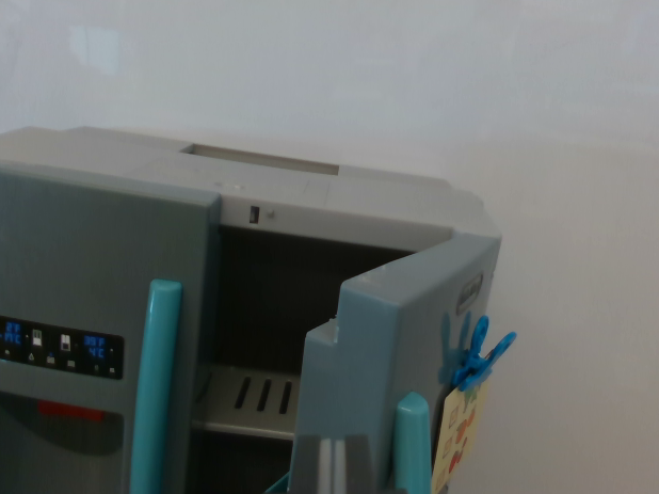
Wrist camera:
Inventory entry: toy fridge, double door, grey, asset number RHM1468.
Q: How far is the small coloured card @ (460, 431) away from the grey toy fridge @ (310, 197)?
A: 172 mm
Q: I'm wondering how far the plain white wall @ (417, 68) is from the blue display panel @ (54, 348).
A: 365 mm
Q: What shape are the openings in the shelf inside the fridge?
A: They are narrow, elongated slots.
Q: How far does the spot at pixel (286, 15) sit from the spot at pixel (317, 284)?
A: 231 mm
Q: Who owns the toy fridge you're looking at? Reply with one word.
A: Unknown
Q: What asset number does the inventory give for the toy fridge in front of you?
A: Asset number RHM1468
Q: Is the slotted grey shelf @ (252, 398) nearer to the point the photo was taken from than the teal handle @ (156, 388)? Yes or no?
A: No
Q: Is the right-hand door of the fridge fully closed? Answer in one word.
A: No
